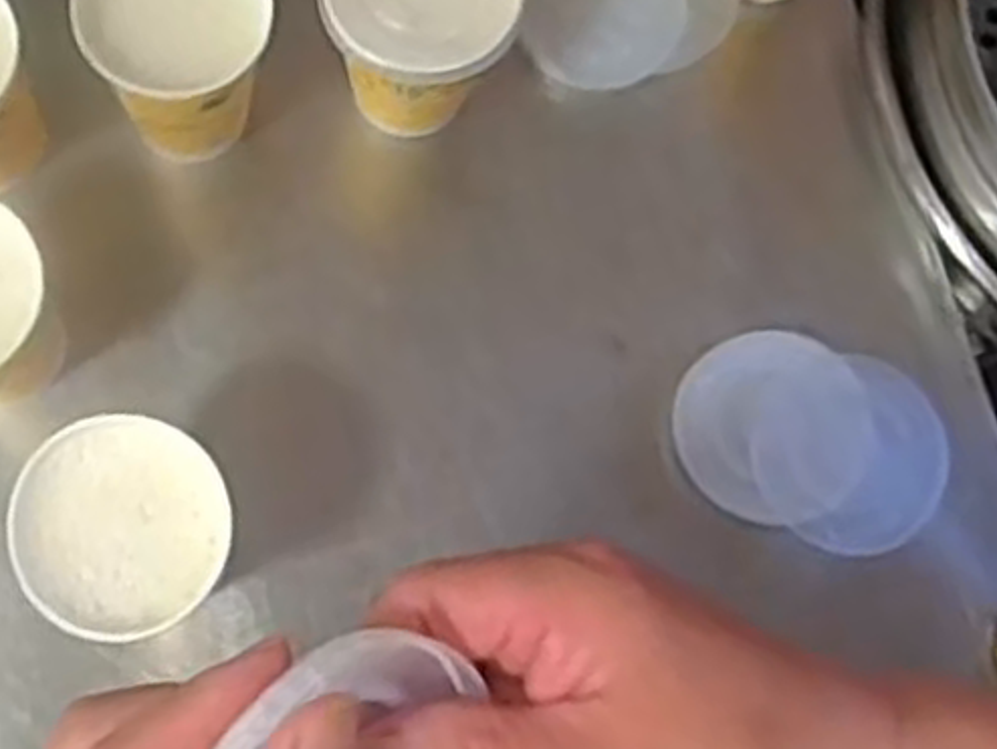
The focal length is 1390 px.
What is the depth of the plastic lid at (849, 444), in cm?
58.5
